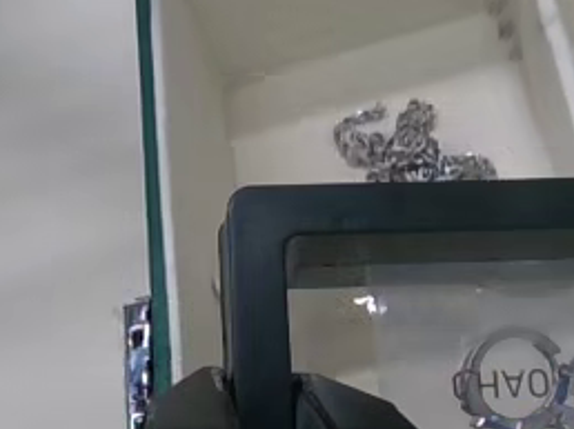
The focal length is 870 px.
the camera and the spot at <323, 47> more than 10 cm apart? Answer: yes
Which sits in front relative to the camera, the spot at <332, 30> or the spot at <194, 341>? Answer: the spot at <194, 341>
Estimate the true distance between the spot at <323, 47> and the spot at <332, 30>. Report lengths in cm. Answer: 0.7 cm
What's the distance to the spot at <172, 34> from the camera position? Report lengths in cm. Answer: 20.1 cm
